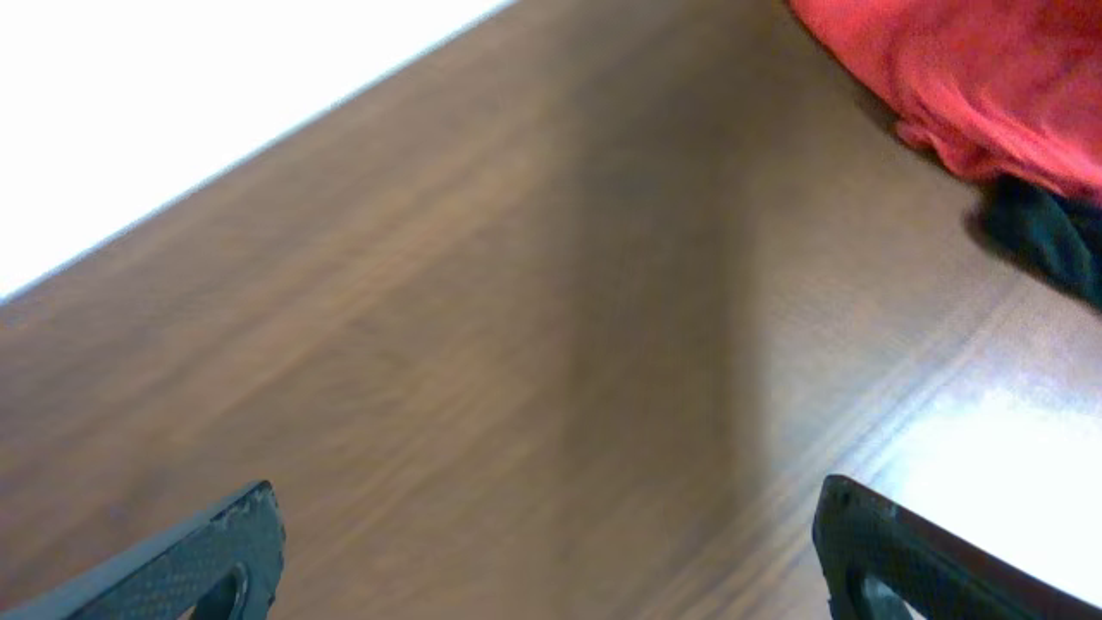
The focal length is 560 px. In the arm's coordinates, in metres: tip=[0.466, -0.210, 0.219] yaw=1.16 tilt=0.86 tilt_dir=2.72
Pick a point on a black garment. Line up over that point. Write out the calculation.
Black garment: pixel (1042, 224)
Spot straight below the gripper: (544, 538)
Gap right in the image ≈ 0.320 m
Gap up in the image ≈ 0.189 m
Image right, in the arm's axes = (cos(yaw), sin(yaw)) = (cos(1.16), sin(1.16)) = (0.399, 0.917)
Image up, in the arm's axes = (-sin(yaw), cos(yaw)) = (-0.917, 0.399)
Move = gap right * image right + gap up * image up = 0.320 * (0.399, 0.917) + 0.189 * (-0.917, 0.399) = (-0.046, 0.369) m
Goal = tip + move = (0.466, -0.210) + (-0.046, 0.369) = (0.420, 0.159) m
Distance to move = sqrt((-0.046)^2 + 0.369^2) = 0.372 m
Already lined up (within 0.02 m)? 0.372 >= 0.02, so no
